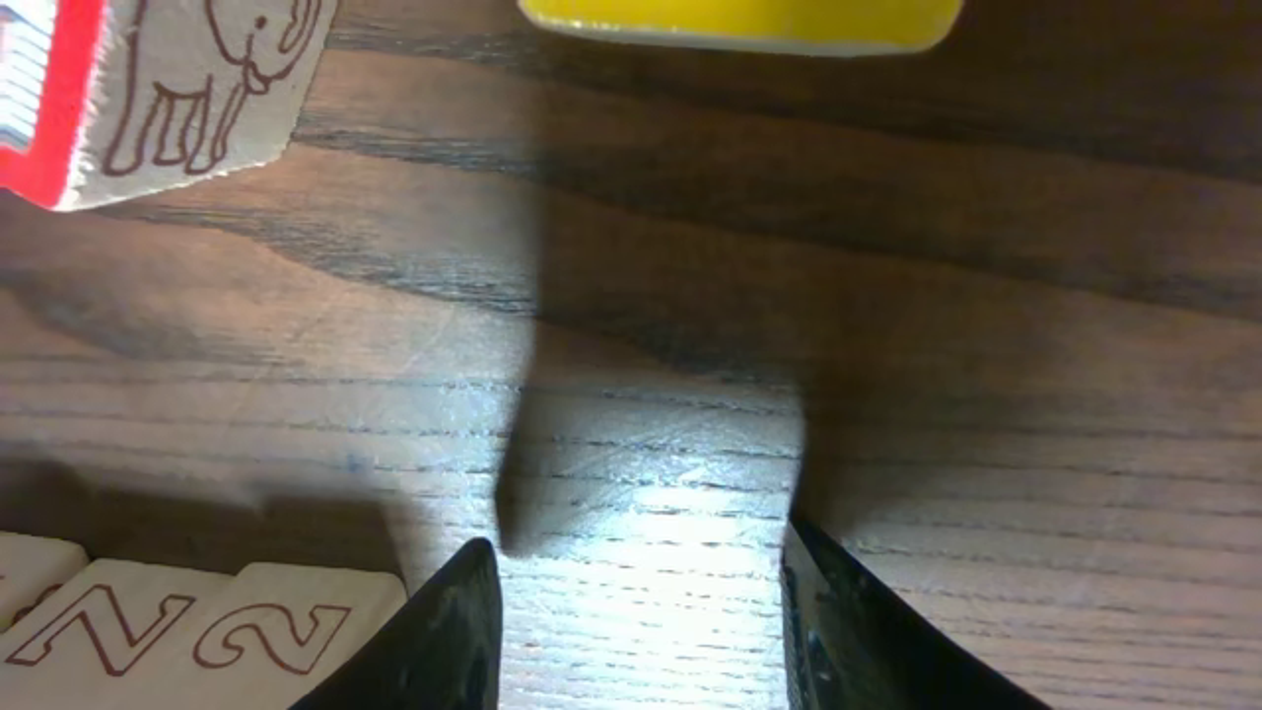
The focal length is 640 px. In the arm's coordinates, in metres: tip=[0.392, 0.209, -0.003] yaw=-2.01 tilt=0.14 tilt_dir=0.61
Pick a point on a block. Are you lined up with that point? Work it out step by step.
Block: at (154, 85)
Where the gripper would land: (628, 560)
Error right in the image ≈ -0.037 m
Error up in the image ≈ 0.068 m
Image right, in the arm's axes = (cos(yaw), sin(yaw)) = (cos(-2.01), sin(-2.01)) = (-0.425, -0.905)
Image up, in the arm's axes = (-sin(yaw), cos(yaw)) = (0.905, -0.425)
Move = error right * image right + error up * image up = -0.037 * (-0.425, -0.905) + 0.068 * (0.905, -0.425) = (0.077, 0.005) m
Target = tip + move = (0.392, 0.209) + (0.077, 0.005) = (0.469, 0.214) m
Length of the move = sqrt(0.077^2 + 0.005^2) = 0.077 m
Lined up (within 0.02 m)? 0.077 >= 0.02, so no
